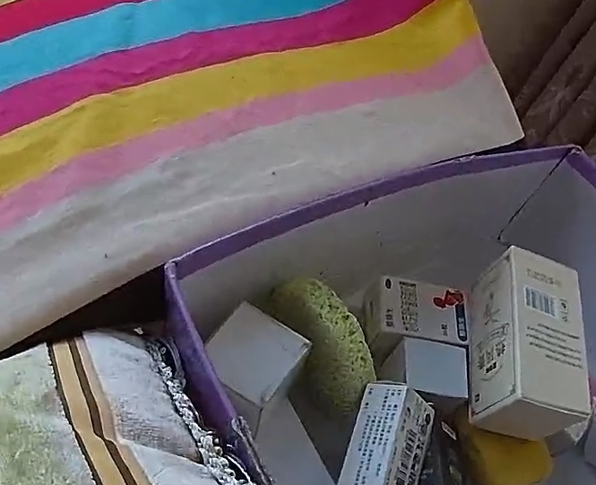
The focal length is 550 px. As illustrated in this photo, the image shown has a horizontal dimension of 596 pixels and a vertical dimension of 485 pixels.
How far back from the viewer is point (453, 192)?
326 millimetres

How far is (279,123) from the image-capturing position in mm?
303

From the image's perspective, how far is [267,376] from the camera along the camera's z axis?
9.40 inches

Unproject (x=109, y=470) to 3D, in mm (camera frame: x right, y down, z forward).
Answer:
(-47, 52, 120)

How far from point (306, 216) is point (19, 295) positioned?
13.1cm

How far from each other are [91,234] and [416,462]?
0.184 metres

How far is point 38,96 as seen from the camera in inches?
11.29

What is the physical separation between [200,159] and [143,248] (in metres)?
0.062

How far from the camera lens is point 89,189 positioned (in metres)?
0.248

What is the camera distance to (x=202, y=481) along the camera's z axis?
0.444ft

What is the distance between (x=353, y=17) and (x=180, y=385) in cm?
30.7

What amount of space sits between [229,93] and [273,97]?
25mm

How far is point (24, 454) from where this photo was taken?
117 mm

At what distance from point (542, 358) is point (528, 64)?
3.064 feet

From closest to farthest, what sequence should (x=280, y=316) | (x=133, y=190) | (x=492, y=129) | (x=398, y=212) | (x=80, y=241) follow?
1. (x=80, y=241)
2. (x=133, y=190)
3. (x=280, y=316)
4. (x=398, y=212)
5. (x=492, y=129)

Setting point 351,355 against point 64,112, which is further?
point 64,112

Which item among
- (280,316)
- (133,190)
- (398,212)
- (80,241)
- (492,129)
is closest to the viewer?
(80,241)

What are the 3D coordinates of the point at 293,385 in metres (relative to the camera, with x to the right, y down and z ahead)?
(-0.003, 0.073, 0.276)

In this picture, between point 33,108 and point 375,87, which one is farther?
point 375,87

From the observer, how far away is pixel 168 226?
24.1cm

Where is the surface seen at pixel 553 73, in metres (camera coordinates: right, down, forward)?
(0.456, -0.350, 0.946)

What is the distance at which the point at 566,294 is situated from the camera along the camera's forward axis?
0.294 meters

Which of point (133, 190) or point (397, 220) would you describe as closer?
point (133, 190)
